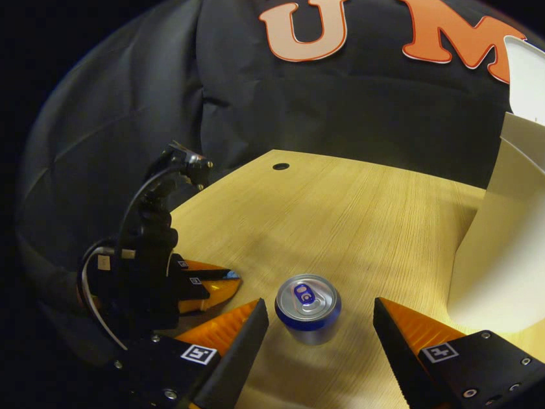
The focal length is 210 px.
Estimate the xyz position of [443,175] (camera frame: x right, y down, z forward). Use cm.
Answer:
(51.5, -11.3, 47.4)

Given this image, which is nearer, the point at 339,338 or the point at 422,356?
the point at 422,356

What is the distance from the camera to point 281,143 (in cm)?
80.7

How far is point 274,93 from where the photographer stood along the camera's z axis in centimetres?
65.0

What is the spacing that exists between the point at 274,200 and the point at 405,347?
18.17 inches

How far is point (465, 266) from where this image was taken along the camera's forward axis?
18.1cm

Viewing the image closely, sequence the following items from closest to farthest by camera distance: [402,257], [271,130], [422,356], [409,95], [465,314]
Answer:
[422,356] → [465,314] → [402,257] → [409,95] → [271,130]

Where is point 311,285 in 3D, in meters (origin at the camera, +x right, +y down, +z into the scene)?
(0.034, 0.085, 0.176)

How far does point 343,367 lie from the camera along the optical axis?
16.5cm

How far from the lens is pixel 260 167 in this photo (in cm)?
69.4

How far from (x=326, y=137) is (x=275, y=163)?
0.20m

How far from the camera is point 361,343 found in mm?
190

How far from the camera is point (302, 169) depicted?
0.64 metres

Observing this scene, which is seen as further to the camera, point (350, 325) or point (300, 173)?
point (300, 173)

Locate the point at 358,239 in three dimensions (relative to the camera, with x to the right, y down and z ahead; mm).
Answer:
(156, 74, 352)

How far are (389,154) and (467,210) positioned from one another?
0.31 metres

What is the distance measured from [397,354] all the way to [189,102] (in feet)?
3.18

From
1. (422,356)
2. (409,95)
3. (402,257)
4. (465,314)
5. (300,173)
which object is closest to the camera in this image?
(422,356)

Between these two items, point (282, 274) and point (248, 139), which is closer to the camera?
point (282, 274)

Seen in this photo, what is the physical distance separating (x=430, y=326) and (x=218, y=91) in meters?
0.91

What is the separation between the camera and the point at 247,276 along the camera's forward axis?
0.33 m

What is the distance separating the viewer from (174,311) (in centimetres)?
19.2

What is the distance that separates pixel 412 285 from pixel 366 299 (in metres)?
0.08
